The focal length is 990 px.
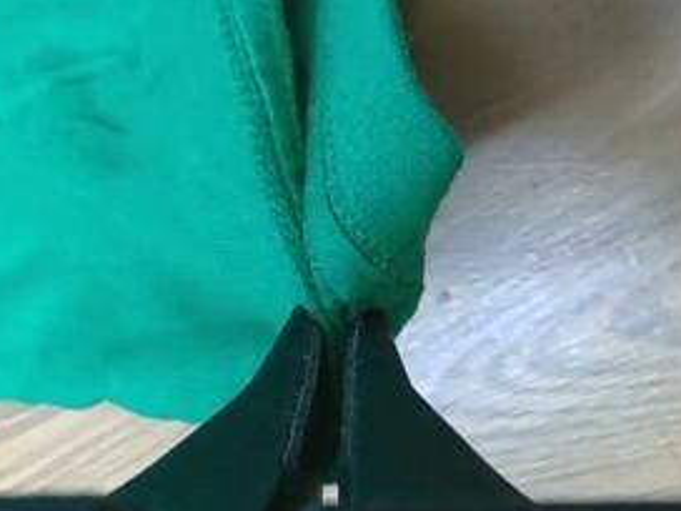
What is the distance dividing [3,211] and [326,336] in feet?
0.50

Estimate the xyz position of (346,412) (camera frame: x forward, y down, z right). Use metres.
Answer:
(0.104, 0.016, 0.001)

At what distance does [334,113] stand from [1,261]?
11.8cm

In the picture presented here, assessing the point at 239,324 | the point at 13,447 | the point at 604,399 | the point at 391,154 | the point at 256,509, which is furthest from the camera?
the point at 13,447

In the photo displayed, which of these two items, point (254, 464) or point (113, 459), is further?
point (113, 459)

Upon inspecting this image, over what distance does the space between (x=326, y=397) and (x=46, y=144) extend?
154 millimetres

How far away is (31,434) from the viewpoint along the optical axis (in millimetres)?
282

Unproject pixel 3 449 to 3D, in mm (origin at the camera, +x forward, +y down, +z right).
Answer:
(289, 55, -97)

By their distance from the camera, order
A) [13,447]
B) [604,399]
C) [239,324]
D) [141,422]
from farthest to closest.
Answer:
1. [13,447]
2. [141,422]
3. [239,324]
4. [604,399]

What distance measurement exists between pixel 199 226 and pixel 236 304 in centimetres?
2.1

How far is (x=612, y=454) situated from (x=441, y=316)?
4.8 centimetres

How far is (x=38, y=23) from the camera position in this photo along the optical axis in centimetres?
23.1

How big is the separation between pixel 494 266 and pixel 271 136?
0.06 metres

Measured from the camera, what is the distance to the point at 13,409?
0.28m

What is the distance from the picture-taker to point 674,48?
178 mm

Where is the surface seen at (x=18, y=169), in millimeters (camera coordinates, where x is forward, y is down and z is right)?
(250, -22, -81)

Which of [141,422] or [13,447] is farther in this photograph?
[13,447]

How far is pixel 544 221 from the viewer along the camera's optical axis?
0.20m

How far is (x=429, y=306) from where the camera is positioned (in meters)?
0.22

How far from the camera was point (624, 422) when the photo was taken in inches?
8.28

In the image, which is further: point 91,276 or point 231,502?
point 91,276

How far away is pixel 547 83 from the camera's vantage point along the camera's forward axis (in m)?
0.19

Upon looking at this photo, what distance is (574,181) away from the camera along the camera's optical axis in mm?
195
